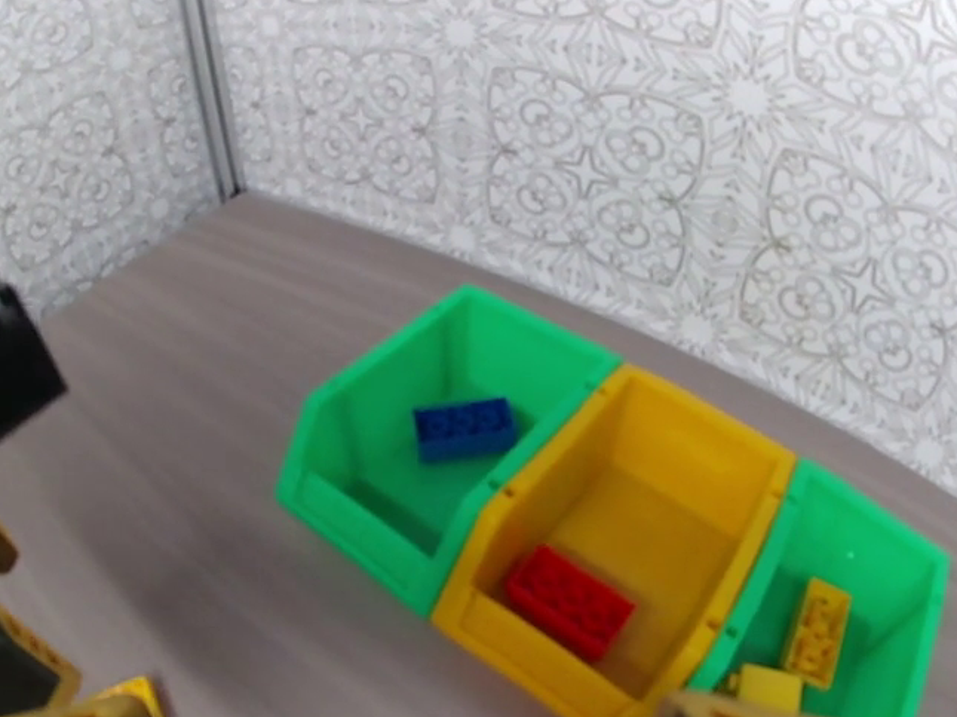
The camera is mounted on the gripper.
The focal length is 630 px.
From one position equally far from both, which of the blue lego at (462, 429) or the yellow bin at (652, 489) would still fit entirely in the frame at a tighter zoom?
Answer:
the blue lego
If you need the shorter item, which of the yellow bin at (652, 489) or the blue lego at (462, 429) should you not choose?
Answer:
the yellow bin
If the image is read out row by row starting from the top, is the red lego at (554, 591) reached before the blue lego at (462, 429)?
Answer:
no
